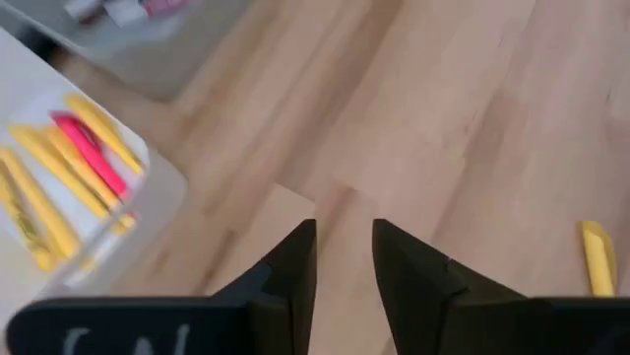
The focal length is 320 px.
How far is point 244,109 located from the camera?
28.4 centimetres

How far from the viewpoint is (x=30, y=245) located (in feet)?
0.804

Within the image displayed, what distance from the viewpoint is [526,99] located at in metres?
0.279

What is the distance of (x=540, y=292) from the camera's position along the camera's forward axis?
0.788ft

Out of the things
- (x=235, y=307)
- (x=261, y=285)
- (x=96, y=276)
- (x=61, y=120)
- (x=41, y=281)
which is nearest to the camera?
(x=235, y=307)

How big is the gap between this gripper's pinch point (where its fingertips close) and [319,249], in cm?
14.8

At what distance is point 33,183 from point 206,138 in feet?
0.476

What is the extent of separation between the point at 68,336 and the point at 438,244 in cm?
25.0

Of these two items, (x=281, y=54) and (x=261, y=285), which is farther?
(x=281, y=54)

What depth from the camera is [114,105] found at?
0.289m

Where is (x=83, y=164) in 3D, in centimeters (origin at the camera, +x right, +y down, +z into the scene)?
(-19.4, -1.4, 26.1)

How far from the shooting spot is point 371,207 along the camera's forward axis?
260 millimetres

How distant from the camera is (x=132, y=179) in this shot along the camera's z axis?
265mm

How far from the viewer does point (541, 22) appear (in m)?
0.297

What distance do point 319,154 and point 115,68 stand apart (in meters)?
0.166

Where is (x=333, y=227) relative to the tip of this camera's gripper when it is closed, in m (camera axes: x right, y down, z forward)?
(0.002, 0.018, 0.147)

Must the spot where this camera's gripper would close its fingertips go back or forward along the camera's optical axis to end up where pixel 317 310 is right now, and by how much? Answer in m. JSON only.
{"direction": "forward", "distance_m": 0.132}

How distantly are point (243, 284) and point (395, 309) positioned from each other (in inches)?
1.68

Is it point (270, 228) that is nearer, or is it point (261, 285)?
point (261, 285)

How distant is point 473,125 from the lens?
0.900 ft

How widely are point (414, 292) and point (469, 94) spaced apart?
25.9 centimetres

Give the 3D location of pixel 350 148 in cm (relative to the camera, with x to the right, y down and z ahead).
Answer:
(2.8, -2.7, 27.2)

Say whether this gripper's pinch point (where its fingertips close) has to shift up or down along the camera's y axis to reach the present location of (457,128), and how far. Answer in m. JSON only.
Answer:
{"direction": "up", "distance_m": 0.064}

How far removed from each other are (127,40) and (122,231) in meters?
0.196

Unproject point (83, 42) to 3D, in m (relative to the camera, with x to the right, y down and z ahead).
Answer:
(-0.222, -0.130, 0.299)

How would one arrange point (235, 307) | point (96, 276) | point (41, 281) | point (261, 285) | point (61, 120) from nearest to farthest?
point (235, 307), point (261, 285), point (96, 276), point (41, 281), point (61, 120)

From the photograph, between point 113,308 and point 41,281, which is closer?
point 113,308
